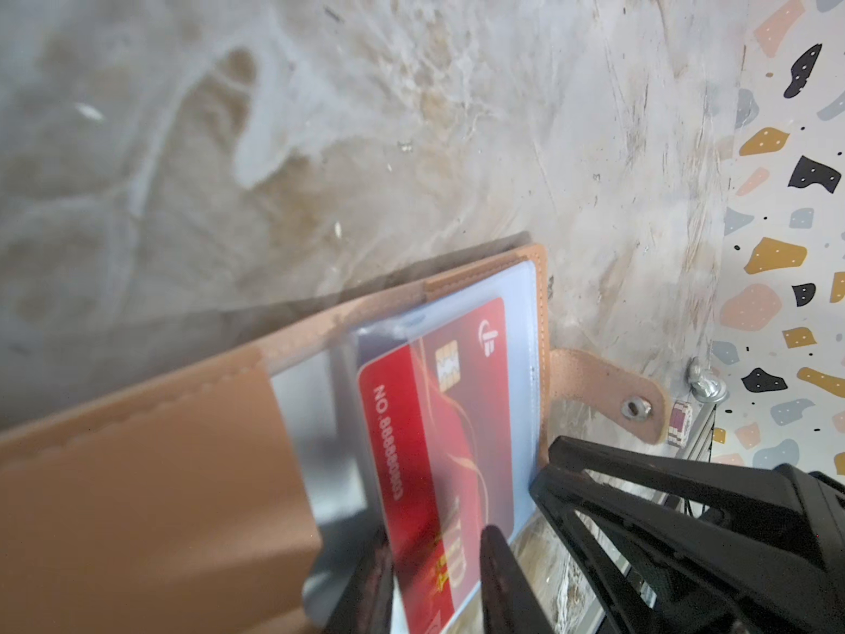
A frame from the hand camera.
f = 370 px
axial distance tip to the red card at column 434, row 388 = 12 mm
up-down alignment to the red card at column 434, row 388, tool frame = up: 38 mm
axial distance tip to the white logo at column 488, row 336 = 29 mm
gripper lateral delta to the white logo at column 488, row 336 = right: 14 mm
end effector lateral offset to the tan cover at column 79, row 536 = left: 48 mm
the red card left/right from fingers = left: 1 mm
